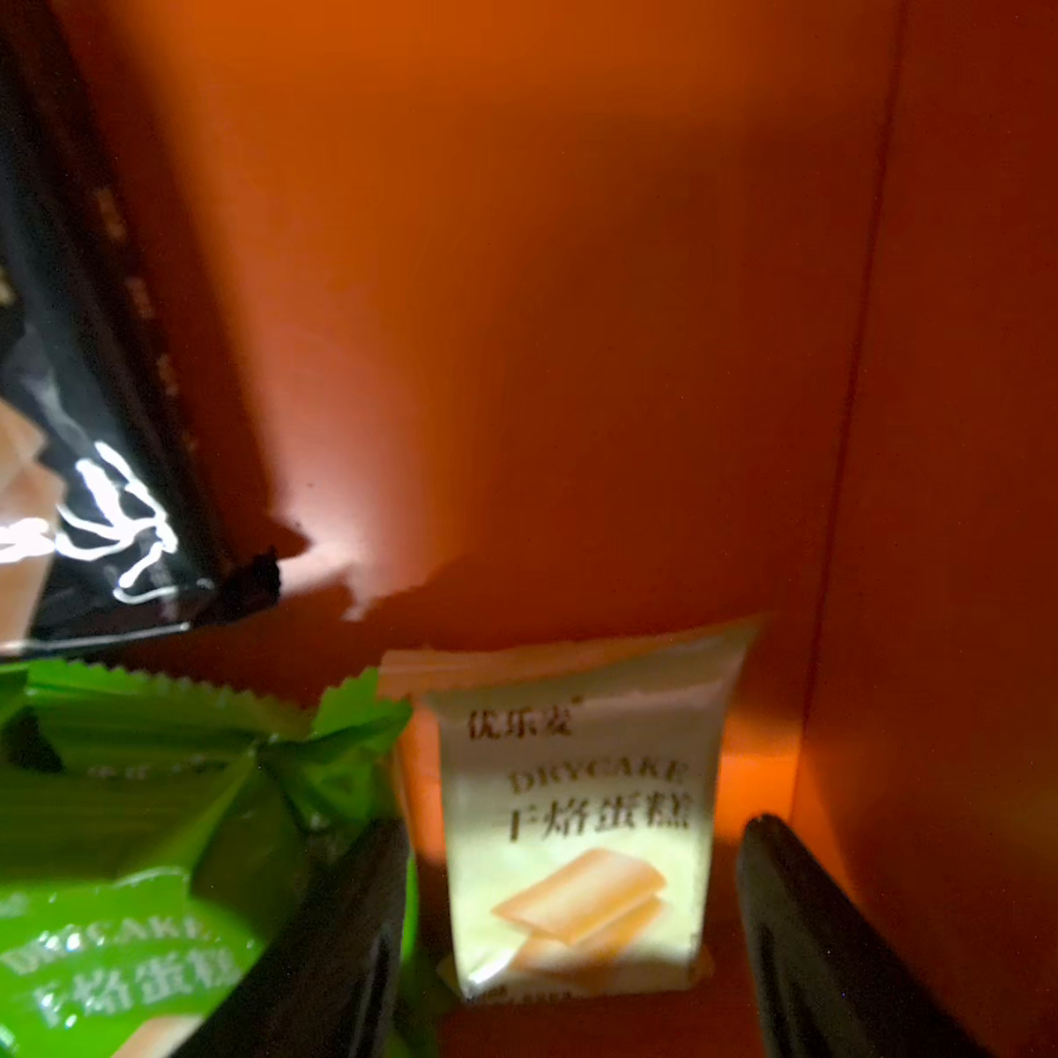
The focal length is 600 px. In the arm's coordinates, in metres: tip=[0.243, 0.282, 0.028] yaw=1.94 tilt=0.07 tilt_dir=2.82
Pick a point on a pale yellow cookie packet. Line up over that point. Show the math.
Pale yellow cookie packet: pixel (577, 787)
Spot straight below the gripper: (569, 850)
Error right in the image ≈ 0.002 m
Error up in the image ≈ 0.012 m
Image right, in the arm's axes = (cos(yaw), sin(yaw)) = (cos(1.94), sin(1.94)) = (-0.361, 0.933)
Image up, in the arm's axes = (-sin(yaw), cos(yaw)) = (-0.933, -0.361)
Move = error right × image right + error up × image up = 0.002 × (-0.361, 0.933) + 0.012 × (-0.933, -0.361) = (-0.012, -0.002) m
Target = tip + move = (0.243, 0.282) + (-0.012, -0.002) = (0.231, 0.280) m
Length of the move = √((-0.012)² + (-0.002)²) = 0.012 m
Lined up before the move (within 0.02 m)? 0.012 < 0.02, so yes
